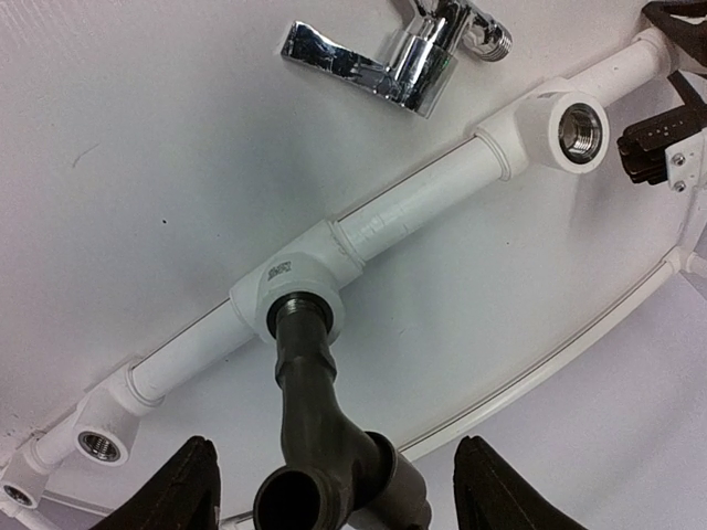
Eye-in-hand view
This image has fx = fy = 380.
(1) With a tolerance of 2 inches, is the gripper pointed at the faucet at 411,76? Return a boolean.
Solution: false
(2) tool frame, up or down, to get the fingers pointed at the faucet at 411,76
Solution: up
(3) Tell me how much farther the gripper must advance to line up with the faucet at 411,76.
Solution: 4.0 inches
